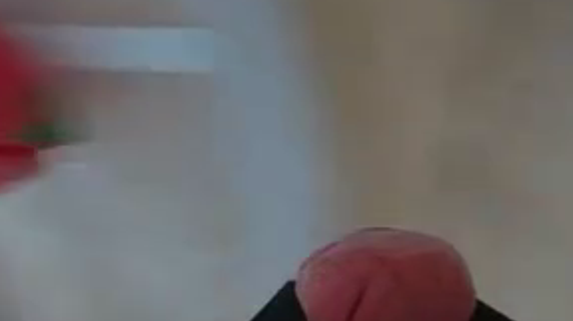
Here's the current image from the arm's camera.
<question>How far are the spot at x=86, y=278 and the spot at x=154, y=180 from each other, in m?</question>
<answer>0.069 m</answer>
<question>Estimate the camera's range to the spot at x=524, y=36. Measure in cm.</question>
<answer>14.4 cm</answer>
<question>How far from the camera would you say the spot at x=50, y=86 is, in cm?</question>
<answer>20.8 cm</answer>
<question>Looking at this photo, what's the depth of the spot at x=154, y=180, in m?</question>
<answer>0.212 m</answer>
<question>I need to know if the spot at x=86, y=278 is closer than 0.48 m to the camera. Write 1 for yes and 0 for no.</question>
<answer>1</answer>
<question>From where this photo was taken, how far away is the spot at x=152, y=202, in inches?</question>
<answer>8.6 in</answer>
